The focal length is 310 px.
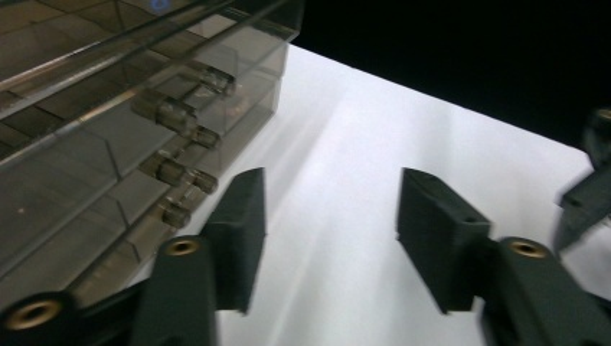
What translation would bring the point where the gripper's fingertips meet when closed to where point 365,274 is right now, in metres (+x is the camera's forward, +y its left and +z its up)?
(0.063, -0.024, -0.050)

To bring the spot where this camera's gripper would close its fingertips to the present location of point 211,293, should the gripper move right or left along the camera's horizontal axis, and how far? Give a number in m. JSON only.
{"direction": "left", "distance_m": 0.026}

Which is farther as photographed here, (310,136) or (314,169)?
(310,136)

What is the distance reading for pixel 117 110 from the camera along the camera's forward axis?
0.316 feet

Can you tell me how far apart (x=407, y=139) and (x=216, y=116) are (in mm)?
172

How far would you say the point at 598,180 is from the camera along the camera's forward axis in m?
0.118

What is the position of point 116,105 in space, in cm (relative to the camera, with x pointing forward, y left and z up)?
(9.5, 5.8, 2.1)

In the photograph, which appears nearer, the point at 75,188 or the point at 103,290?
the point at 75,188

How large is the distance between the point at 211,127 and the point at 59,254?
0.080m

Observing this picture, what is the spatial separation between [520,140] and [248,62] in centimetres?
28.0

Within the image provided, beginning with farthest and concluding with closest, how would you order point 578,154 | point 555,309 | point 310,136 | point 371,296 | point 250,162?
point 578,154
point 310,136
point 250,162
point 371,296
point 555,309

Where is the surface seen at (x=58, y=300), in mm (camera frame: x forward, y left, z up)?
(52, 41, -21)

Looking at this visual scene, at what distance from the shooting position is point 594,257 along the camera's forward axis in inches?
8.71

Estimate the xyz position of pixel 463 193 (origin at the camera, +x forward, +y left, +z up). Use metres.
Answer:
(0.236, -0.119, -0.016)

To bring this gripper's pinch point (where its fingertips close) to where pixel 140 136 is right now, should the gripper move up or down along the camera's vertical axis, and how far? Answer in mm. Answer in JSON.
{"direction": "up", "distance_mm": 21}

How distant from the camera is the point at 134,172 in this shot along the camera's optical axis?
0.117m

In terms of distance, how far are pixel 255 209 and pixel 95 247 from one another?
0.071 m

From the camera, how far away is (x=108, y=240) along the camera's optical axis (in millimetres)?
120

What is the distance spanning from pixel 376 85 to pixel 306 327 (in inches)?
9.42

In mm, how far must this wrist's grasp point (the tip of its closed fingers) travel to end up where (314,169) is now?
109

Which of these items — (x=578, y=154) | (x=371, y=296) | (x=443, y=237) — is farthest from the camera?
(x=578, y=154)

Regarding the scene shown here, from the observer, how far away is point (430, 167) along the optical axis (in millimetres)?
248

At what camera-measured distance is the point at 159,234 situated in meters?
0.154

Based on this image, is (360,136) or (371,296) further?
(360,136)

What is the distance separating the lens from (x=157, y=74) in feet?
0.339

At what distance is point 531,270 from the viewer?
0.059 metres

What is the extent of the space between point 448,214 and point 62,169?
0.104 metres
